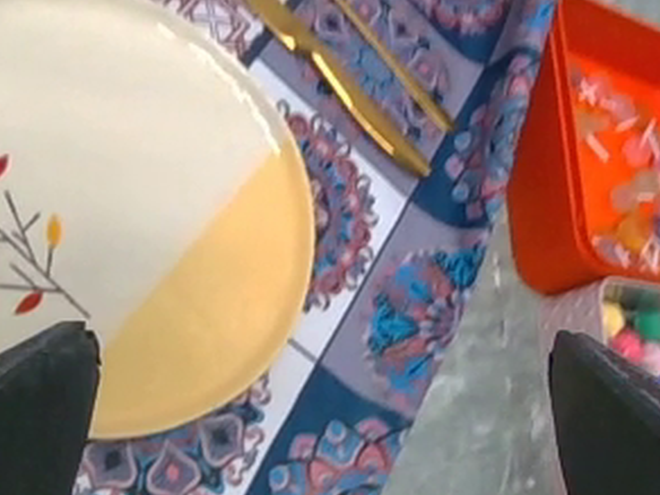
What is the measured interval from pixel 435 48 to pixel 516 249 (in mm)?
134

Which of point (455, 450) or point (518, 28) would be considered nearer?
point (455, 450)

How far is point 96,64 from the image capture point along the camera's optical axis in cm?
40.8

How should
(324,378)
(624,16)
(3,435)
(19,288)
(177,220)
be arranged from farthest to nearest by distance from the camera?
(624,16), (324,378), (177,220), (19,288), (3,435)

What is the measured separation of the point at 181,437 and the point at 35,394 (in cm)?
27.3

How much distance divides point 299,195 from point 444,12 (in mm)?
190

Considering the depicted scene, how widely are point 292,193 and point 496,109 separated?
0.152 metres

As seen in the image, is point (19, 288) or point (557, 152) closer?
point (19, 288)

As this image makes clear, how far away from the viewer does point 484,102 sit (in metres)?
0.545

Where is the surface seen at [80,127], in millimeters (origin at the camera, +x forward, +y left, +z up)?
(395, 111, 53)

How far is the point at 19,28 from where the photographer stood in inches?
15.48

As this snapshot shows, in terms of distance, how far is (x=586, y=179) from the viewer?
1.906 feet

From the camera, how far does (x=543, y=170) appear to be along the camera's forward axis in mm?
523

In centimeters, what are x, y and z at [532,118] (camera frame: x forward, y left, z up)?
(53.9, -12.4, 7.9)

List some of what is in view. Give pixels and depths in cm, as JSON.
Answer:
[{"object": "orange tray", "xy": [543, 184], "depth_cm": 52.1}]

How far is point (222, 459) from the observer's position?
0.395 meters

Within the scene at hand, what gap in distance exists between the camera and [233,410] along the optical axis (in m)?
0.405

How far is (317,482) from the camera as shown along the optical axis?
0.415 m
